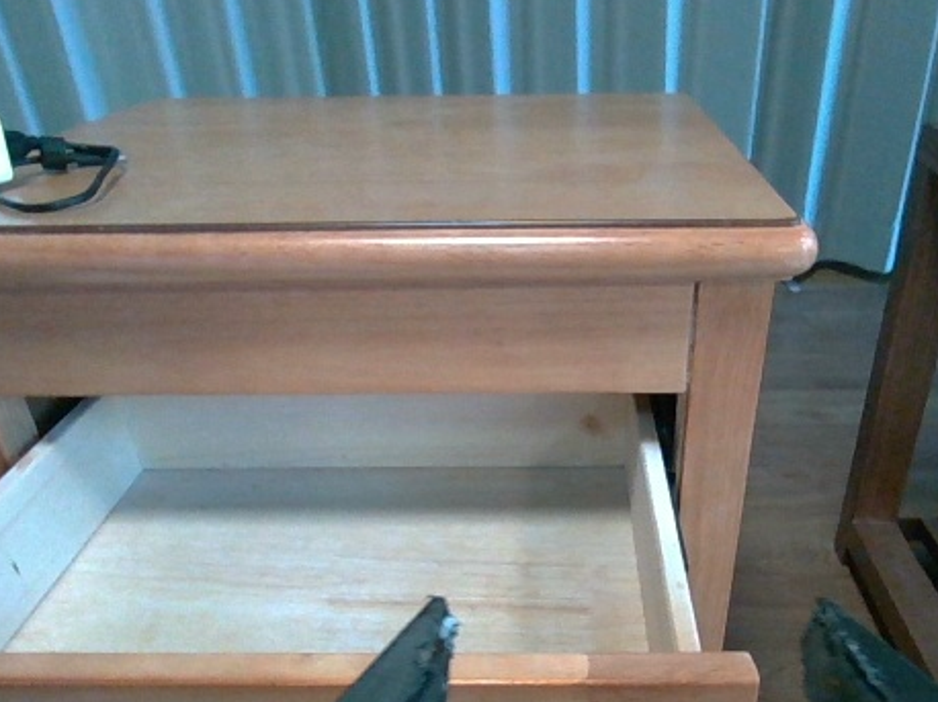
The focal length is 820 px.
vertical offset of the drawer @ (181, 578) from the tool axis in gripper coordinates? 0.233 m down
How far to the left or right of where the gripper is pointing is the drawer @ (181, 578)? 0.219 m left
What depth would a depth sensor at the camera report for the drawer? 0.464 m
